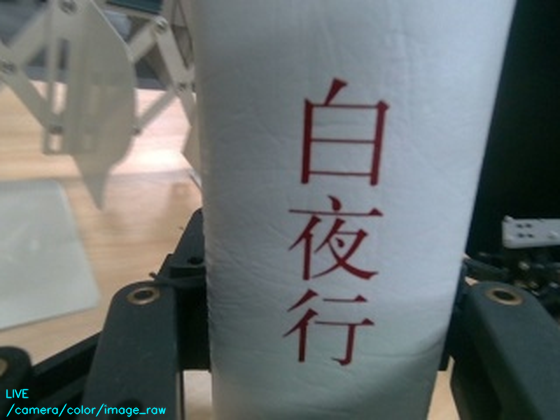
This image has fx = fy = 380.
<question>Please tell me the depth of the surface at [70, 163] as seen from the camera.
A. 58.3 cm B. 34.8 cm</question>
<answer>B</answer>
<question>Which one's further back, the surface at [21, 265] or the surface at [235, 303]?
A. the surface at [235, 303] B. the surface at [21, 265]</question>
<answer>B</answer>
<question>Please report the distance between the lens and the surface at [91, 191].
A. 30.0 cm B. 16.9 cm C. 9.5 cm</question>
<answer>A</answer>
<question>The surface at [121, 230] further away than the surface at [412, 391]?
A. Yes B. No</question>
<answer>A</answer>
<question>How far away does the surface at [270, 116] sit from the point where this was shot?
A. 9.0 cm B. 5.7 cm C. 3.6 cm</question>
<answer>B</answer>
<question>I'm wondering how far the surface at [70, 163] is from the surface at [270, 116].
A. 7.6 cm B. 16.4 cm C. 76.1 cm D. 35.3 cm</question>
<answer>D</answer>
